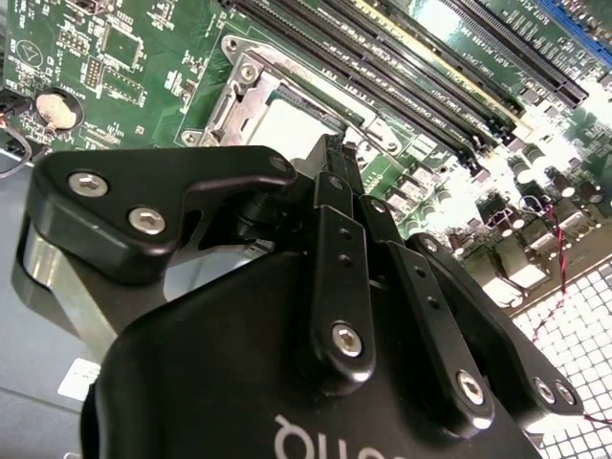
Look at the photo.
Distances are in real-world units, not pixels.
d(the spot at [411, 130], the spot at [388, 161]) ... 2 cm
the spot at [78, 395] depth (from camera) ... 16 cm
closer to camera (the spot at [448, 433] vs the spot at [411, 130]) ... the spot at [448, 433]
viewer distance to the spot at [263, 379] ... 6 cm
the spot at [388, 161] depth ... 21 cm
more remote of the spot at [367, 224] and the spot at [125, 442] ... the spot at [367, 224]
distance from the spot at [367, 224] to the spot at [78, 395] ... 14 cm
